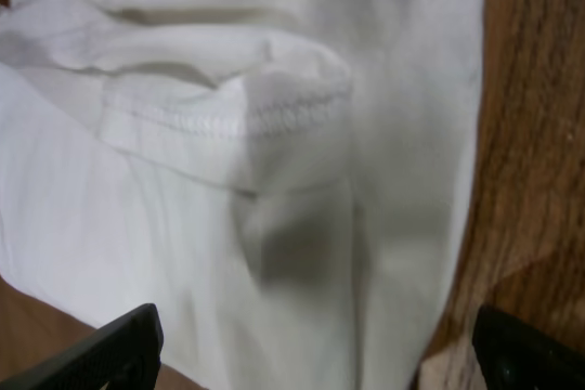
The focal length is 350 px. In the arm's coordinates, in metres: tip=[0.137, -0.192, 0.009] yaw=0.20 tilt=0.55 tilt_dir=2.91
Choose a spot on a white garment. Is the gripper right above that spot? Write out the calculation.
White garment: pixel (230, 139)
Going straight down, the gripper lands at: (326, 322)
Error right in the image ~ -0.027 m
Error up in the image ~ 0.048 m
Image right, in the arm's axes = (cos(yaw), sin(yaw)) = (cos(0.20), sin(0.20)) = (0.980, 0.199)
Image up, in the arm's axes = (-sin(yaw), cos(yaw)) = (-0.199, 0.980)
Move = error right * image right + error up * image up = -0.027 * (0.980, 0.199) + 0.048 * (-0.199, 0.980) = (-0.036, 0.042) m
New position = tip + move = (0.137, -0.192) + (-0.036, 0.042) = (0.101, -0.150) m
Distance to move = sqrt((-0.036)**2 + 0.042**2) = 0.055 m
Lined up (within 0.02 m)? 0.055 >= 0.02, so no
